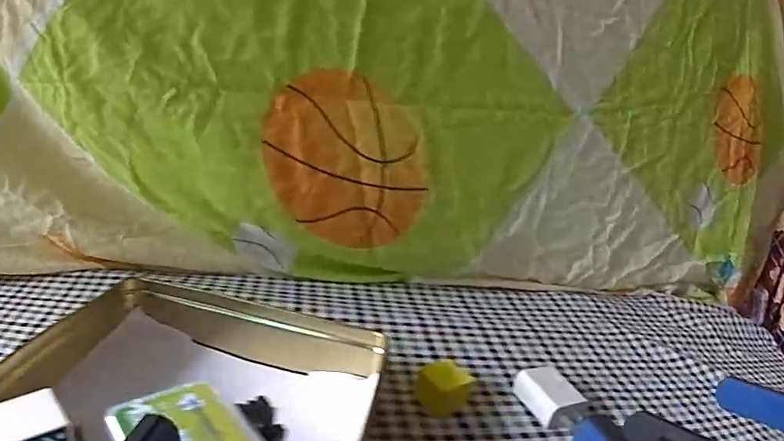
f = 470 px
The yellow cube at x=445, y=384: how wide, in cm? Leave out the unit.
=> 4.1
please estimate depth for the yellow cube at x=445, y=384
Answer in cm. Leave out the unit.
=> 30.3
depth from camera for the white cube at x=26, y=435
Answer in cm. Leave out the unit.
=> 15.6
